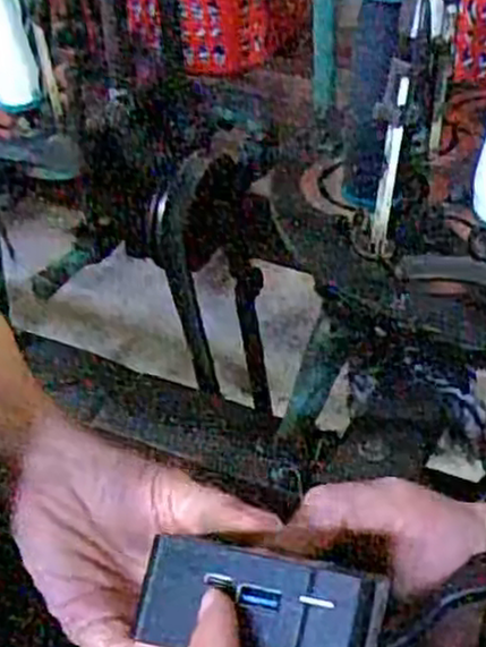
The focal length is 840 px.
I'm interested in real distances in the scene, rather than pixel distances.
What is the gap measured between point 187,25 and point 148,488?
839 millimetres

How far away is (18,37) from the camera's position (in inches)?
28.97

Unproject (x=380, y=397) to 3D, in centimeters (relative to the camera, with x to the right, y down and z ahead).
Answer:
(12.3, 6.5, 74.0)

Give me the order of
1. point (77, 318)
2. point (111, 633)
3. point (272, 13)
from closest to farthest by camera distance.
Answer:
point (111, 633), point (272, 13), point (77, 318)

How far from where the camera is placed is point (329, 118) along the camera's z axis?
79.2cm

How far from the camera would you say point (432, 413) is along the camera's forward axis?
741 mm

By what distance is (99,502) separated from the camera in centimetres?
33.8

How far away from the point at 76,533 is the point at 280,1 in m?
0.910

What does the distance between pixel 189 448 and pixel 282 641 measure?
505 millimetres

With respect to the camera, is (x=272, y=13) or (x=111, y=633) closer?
(x=111, y=633)

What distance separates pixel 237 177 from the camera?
2.708 feet

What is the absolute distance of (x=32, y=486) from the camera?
346 millimetres

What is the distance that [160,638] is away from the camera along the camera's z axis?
0.263m

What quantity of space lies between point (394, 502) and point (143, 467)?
0.332 feet

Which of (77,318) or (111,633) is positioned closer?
(111,633)

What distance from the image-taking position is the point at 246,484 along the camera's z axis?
28.95 inches

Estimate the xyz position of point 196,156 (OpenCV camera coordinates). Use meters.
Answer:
(-0.043, -0.160, 0.814)

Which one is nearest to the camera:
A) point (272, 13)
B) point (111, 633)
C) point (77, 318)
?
point (111, 633)

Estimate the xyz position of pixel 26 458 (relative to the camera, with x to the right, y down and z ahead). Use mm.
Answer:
(-87, 55, 355)

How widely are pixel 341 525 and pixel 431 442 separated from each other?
447 mm

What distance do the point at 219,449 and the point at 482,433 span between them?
237mm

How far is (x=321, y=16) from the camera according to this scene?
28.34 inches
